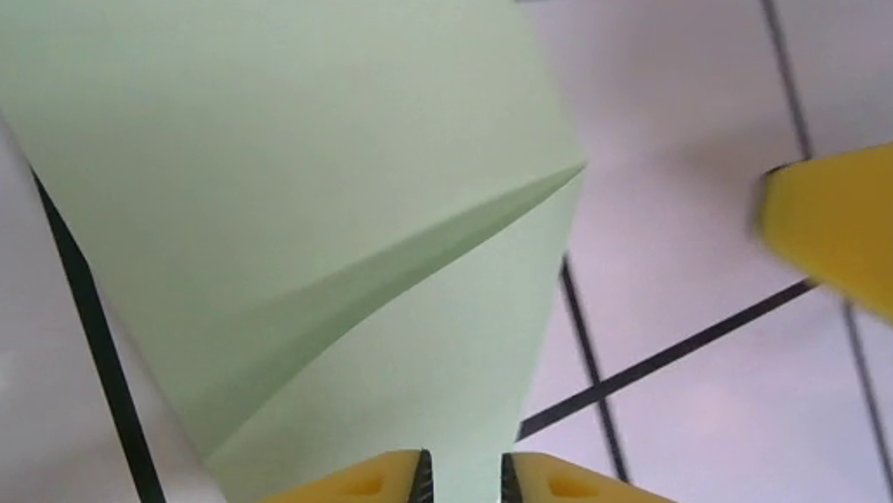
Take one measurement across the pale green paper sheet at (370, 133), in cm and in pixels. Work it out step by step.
Real size ~ 11.0 cm
Endpoints: (104, 290), (532, 39)
Apparent size = sqrt((532 - 104)**2 + (290 - 39)**2) = 496 px
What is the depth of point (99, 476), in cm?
12.0
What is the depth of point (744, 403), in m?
0.192
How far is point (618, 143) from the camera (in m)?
0.178
